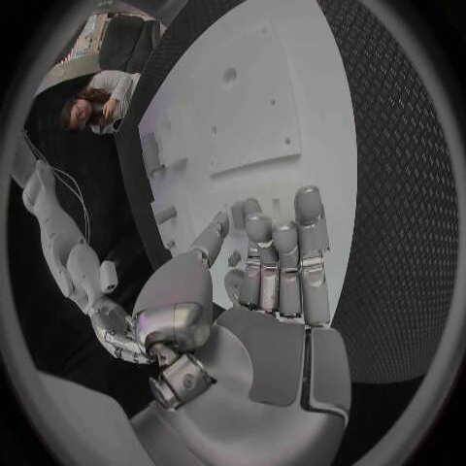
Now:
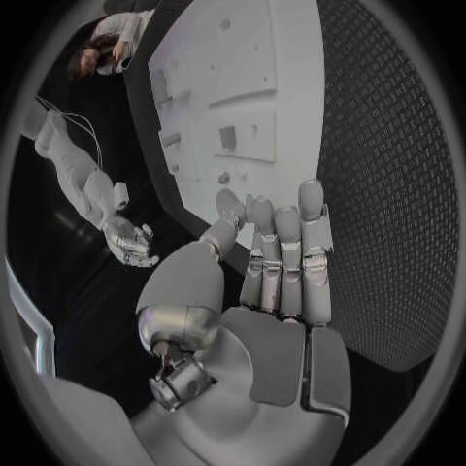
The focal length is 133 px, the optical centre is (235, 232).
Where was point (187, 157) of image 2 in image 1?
[186, 235]
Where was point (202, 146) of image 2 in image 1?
[204, 223]
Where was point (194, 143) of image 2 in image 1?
[194, 219]
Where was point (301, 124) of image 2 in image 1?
[331, 192]
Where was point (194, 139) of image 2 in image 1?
[194, 215]
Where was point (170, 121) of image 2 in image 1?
[163, 193]
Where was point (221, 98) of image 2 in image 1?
[229, 167]
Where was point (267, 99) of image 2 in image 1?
[288, 165]
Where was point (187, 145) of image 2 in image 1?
[186, 221]
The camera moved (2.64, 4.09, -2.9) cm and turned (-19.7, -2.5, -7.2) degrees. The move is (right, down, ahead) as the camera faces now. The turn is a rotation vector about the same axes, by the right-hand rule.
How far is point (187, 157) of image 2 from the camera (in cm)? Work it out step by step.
Same point in image 1: (186, 235)
Lens distortion: too large to triangulate
Depth ~ 24.9 cm
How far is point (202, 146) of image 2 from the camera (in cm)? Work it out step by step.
Same point in image 1: (204, 223)
Lens distortion: too large to triangulate
Depth ~ 21.1 cm
